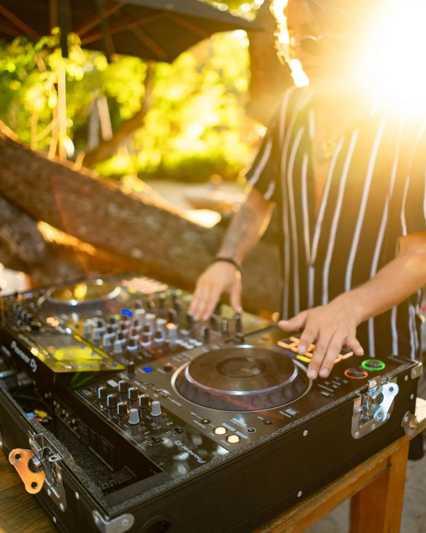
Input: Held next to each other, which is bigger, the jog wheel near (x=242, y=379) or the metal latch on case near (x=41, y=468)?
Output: the jog wheel
